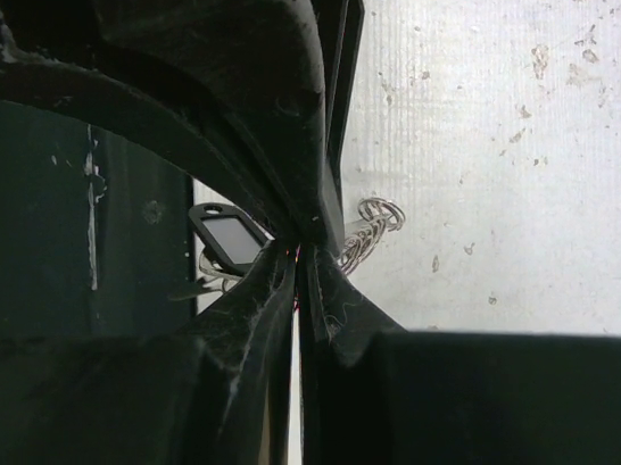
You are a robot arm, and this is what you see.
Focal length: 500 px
Give the pixel coordinates of a black tag.
Answer:
(x=228, y=234)
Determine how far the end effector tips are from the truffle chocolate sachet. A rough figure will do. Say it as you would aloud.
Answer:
Not in this picture.
